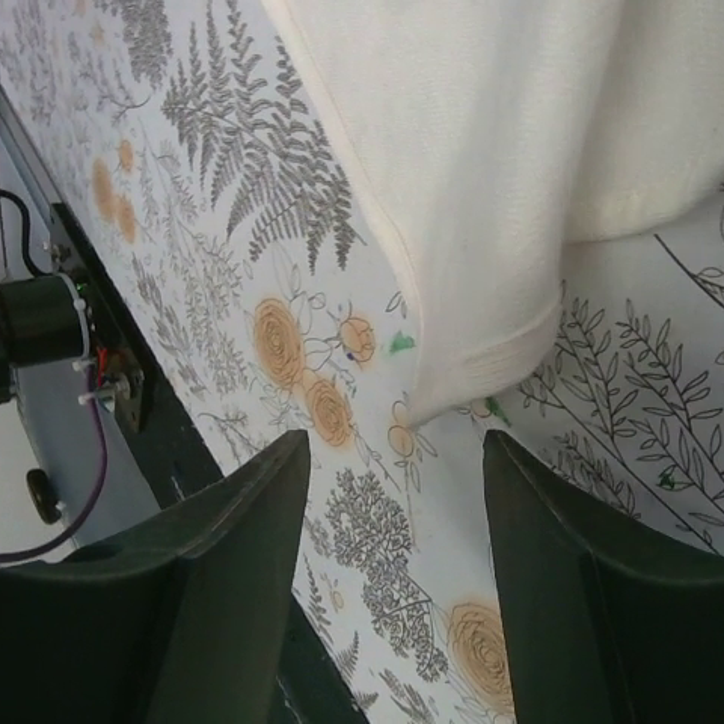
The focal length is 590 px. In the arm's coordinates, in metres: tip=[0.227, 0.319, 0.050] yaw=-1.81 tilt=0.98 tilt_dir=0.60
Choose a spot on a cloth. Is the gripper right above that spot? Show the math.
Cloth: at (427, 121)
Where the gripper would land: (486, 412)
Offset right in the image ≈ -0.023 m
Offset up in the image ≈ 0.080 m
Image right, in the arm's axes = (cos(yaw), sin(yaw)) = (cos(-1.81), sin(-1.81)) = (-0.237, -0.972)
Image up, in the arm's axes = (-sin(yaw), cos(yaw)) = (0.972, -0.237)
Move = offset right × image right + offset up × image up = -0.023 × (-0.237, -0.972) + 0.080 × (0.972, -0.237) = (0.083, 0.003) m
New position = tip + move = (0.227, 0.319) + (0.083, 0.003) = (0.310, 0.322) m
Distance to move = √(0.083² + 0.003²) = 0.083 m
Lined up (within 0.02 m)? 0.083 ≥ 0.02, so no
